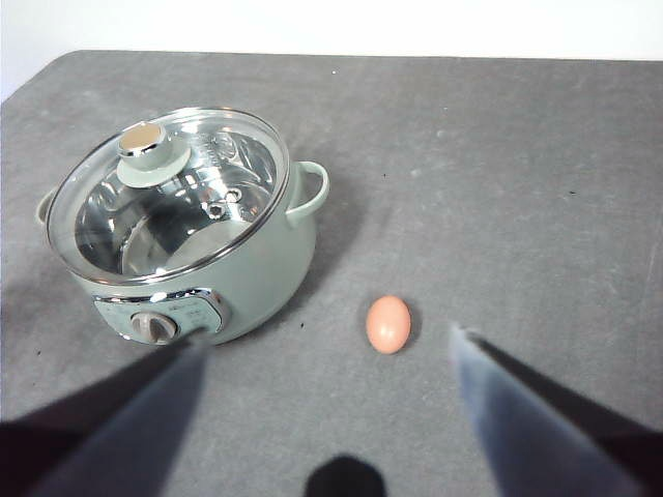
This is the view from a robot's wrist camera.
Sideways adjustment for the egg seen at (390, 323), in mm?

48 mm to the right.

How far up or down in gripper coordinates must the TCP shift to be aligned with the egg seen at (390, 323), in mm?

153 mm down.

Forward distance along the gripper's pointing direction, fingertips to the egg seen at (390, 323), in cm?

26.7 cm.

